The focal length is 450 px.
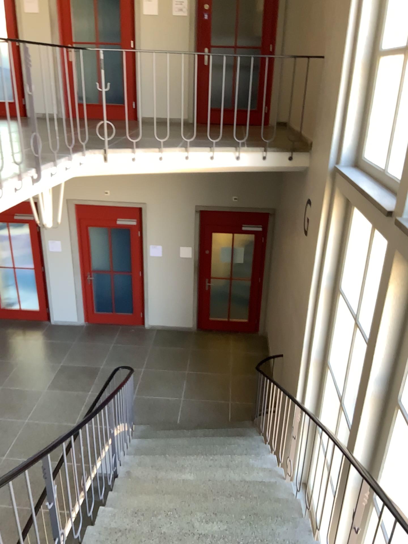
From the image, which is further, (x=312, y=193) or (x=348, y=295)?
(x=312, y=193)

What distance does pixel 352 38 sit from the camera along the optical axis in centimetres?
378

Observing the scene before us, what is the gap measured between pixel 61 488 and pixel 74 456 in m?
0.23

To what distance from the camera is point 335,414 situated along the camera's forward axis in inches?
165

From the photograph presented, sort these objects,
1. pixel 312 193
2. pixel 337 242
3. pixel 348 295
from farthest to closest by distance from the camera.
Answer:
pixel 312 193
pixel 337 242
pixel 348 295

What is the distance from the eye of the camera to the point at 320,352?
4684mm

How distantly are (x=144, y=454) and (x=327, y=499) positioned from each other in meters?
2.16

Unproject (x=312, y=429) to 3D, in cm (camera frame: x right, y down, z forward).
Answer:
(87, 130, 364)

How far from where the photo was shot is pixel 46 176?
386 cm

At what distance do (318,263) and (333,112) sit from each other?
4.82ft

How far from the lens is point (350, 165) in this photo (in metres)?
3.94

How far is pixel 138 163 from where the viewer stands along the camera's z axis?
474 cm

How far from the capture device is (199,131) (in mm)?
4875

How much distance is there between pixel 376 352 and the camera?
2900 millimetres

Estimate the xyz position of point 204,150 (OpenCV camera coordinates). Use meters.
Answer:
(0.01, -1.25, 4.92)

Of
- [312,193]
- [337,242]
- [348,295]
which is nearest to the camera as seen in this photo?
[348,295]

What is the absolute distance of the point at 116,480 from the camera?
13.3ft

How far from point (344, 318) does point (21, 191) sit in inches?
117

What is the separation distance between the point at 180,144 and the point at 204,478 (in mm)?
3331

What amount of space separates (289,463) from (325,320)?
55.9 inches

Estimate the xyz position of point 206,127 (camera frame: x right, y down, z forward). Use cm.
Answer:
(3, -147, 484)
